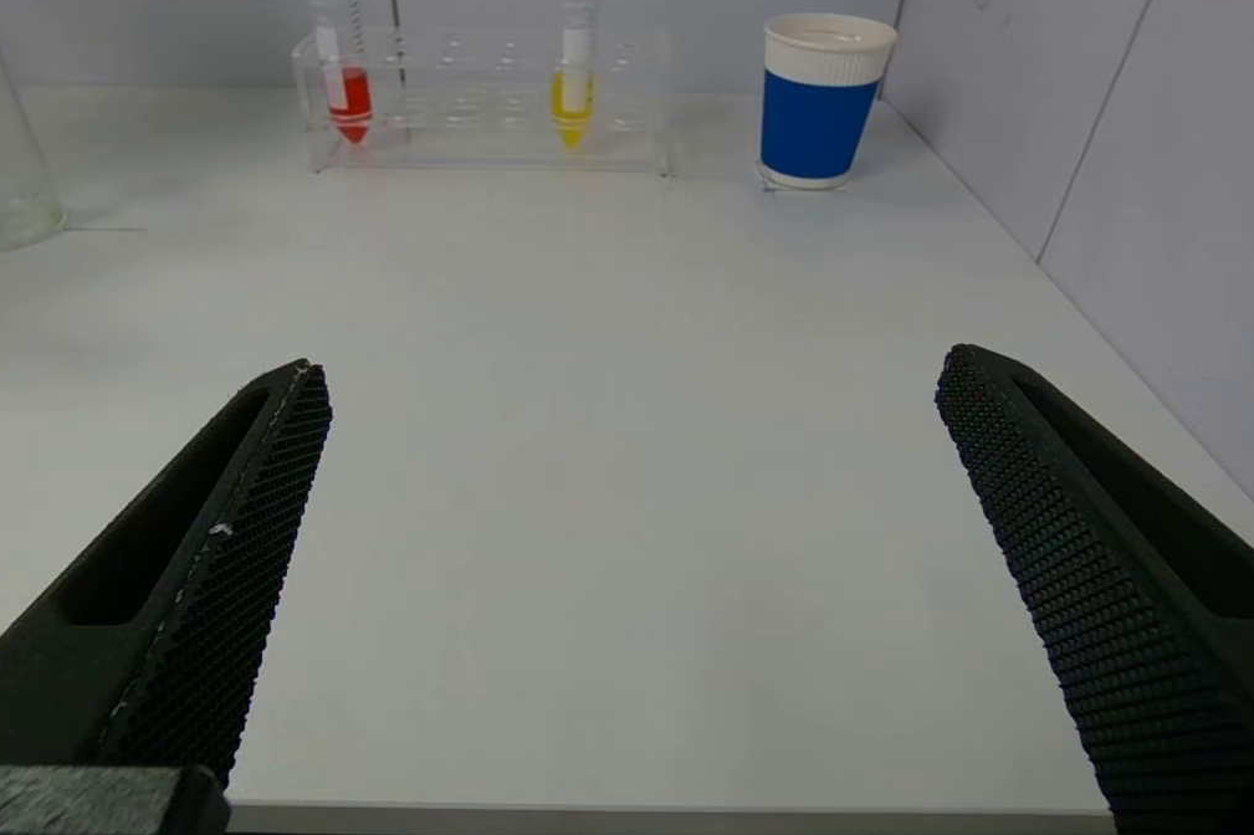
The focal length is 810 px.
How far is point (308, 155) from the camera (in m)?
0.553
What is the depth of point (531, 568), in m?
0.272
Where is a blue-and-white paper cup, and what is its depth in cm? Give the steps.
Location: (828, 51)
Opposite edges: (825, 188), (831, 15)
Span in pixels = √((831 - 825)² + (188 - 15)²) = 173 px
Physical span ≈ 10.7 cm
Depth = focal length × physical span / span in pixels = 810 × 10.7 / 173 = 50.1 cm
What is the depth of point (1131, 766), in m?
0.080
